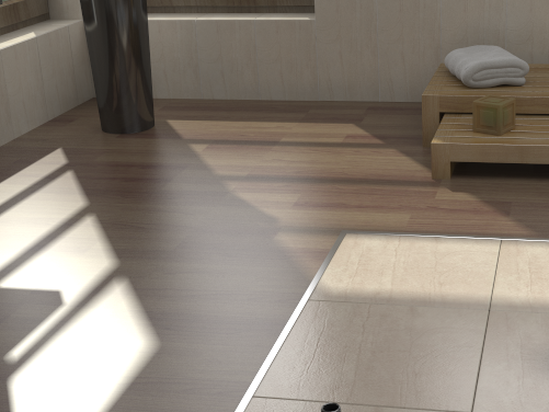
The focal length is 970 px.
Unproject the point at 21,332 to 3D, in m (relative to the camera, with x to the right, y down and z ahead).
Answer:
(-0.65, 0.33, 2.60)

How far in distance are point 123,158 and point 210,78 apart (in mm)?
1007

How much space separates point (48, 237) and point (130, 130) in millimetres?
1230

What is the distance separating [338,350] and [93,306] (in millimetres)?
734

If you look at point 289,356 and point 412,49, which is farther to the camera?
point 412,49

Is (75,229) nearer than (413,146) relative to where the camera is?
Yes

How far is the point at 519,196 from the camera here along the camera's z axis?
331cm

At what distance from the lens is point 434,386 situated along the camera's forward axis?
85.9 inches

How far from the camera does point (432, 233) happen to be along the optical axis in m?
3.03

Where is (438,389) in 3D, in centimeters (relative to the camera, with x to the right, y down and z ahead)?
(37, 41, 217)

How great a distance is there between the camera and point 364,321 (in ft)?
8.23

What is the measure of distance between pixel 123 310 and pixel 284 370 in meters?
0.58

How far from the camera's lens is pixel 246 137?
4.23 m

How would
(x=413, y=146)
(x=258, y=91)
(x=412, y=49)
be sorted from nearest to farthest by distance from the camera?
(x=413, y=146) → (x=412, y=49) → (x=258, y=91)

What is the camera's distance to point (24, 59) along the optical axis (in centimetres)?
448

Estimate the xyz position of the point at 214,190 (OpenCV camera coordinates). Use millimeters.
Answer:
(-217, -59, 3585)

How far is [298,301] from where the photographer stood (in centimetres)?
265

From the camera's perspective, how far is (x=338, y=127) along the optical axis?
4289mm

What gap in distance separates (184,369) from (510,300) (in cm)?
88

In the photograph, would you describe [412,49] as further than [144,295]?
Yes

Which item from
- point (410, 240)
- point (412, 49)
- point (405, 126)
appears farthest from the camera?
point (412, 49)

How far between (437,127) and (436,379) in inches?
72.6

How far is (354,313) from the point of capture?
2.56m
